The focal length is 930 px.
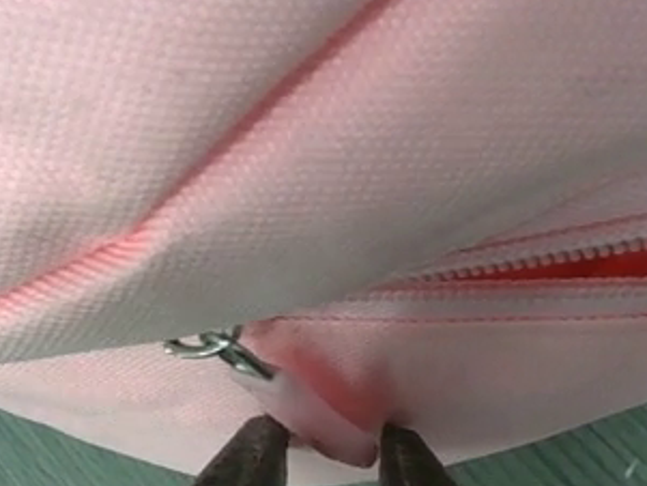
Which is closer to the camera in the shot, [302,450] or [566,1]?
[566,1]

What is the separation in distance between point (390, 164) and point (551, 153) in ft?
0.044

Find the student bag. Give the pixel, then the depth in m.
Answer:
(76, 80), 0.068 m

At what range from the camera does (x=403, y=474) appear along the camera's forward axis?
114 mm

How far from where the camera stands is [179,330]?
0.093m

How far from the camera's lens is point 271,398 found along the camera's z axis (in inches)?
5.66

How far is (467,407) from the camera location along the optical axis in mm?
148

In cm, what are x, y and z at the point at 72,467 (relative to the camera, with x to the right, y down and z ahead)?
(-5.8, 5.2, 21.2)

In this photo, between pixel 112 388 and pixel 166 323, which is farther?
pixel 112 388

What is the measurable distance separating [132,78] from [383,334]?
78mm

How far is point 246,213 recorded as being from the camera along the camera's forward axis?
76mm

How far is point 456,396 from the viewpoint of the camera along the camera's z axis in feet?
0.477

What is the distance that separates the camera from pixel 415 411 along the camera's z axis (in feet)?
0.487

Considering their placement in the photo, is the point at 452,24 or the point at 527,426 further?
the point at 527,426

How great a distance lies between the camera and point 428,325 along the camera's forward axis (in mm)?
135

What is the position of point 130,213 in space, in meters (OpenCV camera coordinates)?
(-0.015, -0.002, 0.075)

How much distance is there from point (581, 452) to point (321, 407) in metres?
0.059
